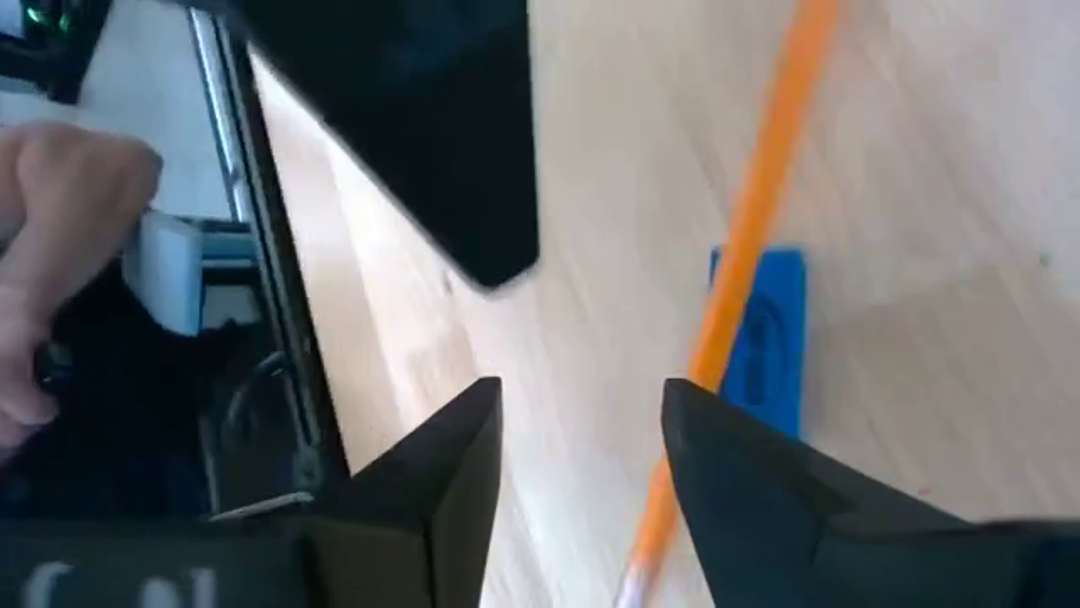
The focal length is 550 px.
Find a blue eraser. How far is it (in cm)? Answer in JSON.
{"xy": [777, 345], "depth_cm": 12.5}
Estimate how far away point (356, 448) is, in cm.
24.5
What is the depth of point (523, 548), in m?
0.182
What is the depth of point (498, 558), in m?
0.190
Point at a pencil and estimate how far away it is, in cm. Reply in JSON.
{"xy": [758, 200], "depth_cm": 12.8}
